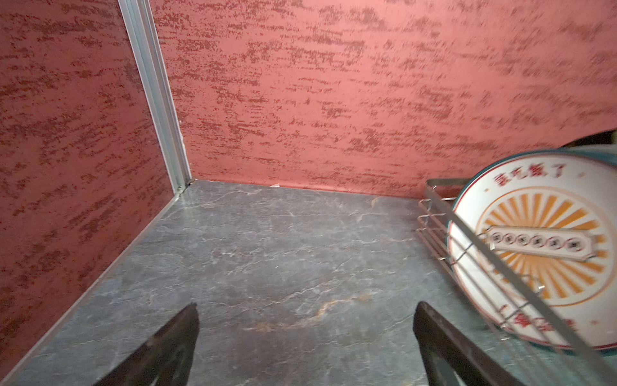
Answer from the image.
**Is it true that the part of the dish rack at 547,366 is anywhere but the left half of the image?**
yes

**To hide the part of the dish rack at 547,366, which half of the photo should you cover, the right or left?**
right

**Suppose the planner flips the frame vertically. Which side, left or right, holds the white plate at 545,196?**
right

